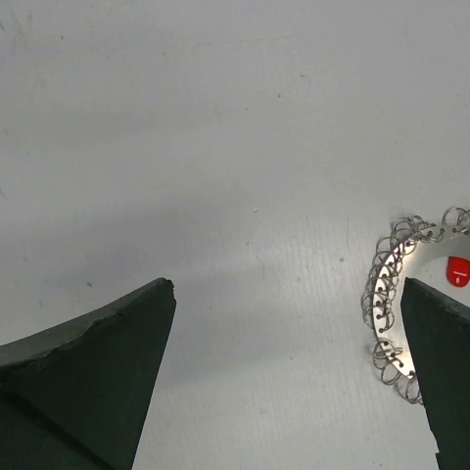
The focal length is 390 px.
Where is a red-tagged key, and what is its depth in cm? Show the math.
Location: (460, 268)
Edge pixels: (456, 286), (461, 259)
Size in the image = √((461 − 456)² + (286 − 259)²) = 27 px
Actual size ≈ 2.5 cm
Depth = focal length × actual size ÷ size in the image = 390 × 2.5 ÷ 27 = 36.1 cm
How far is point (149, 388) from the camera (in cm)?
12.3
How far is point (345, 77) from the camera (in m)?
0.328
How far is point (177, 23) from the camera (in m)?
0.306
